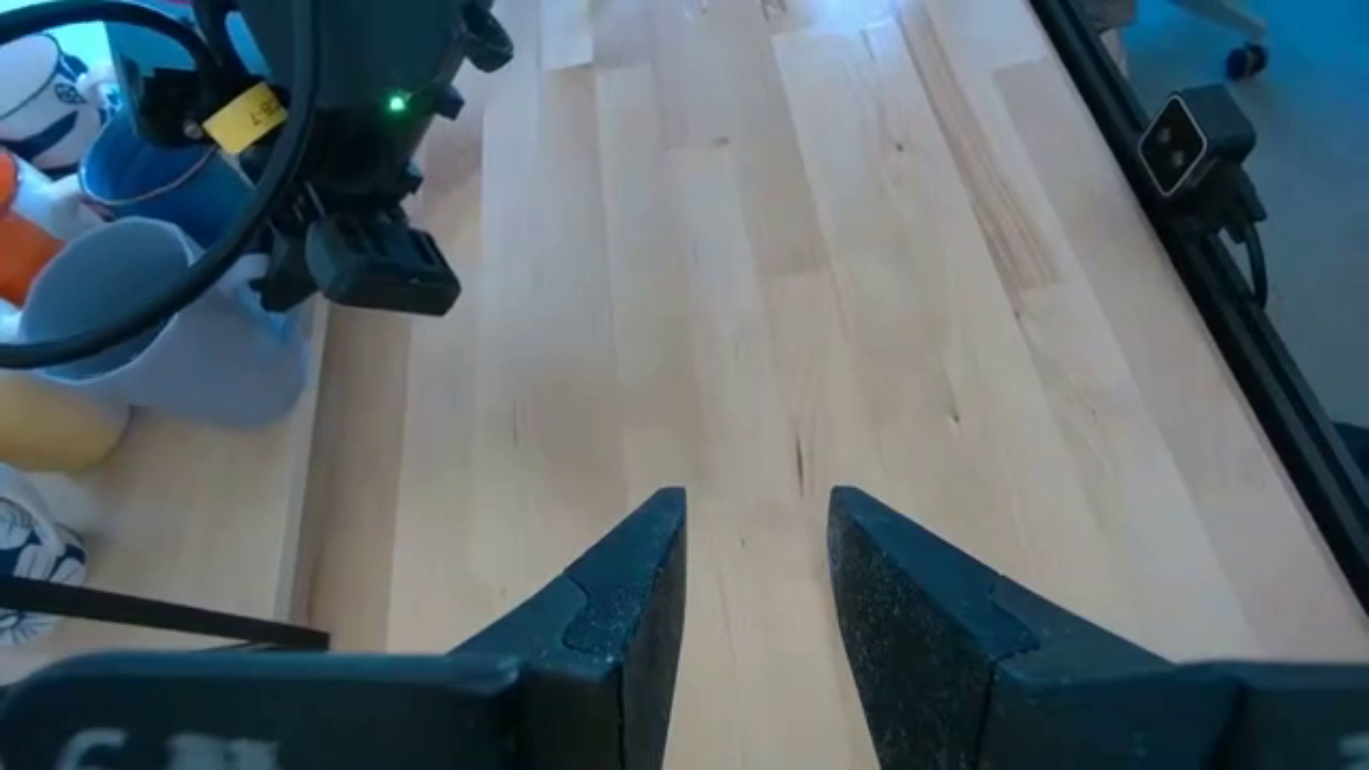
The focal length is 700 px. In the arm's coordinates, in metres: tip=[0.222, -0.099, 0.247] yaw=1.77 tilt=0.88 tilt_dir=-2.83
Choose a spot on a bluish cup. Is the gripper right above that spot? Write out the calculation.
Bluish cup: at (178, 185)
Where the gripper would land: (789, 698)
Gap right in the picture: about -0.290 m
Gap up in the picture: about 0.227 m
Picture right, in the arm's axes = (cos(yaw), sin(yaw)) = (cos(1.77), sin(1.77)) = (-0.198, 0.980)
Picture up, in the arm's axes = (-sin(yaw), cos(yaw)) = (-0.980, -0.198)
Move = gap right * picture right + gap up * picture up = -0.290 * (-0.198, 0.980) + 0.227 * (-0.980, -0.198) = (-0.165, -0.329) m
Goal = tip + move = (0.222, -0.099) + (-0.165, -0.329) = (0.057, -0.428) m
Distance to move = sqrt((-0.165)^2 + (-0.329)^2) = 0.368 m
Lined up (within 0.02 m)? 0.368 >= 0.02, so no
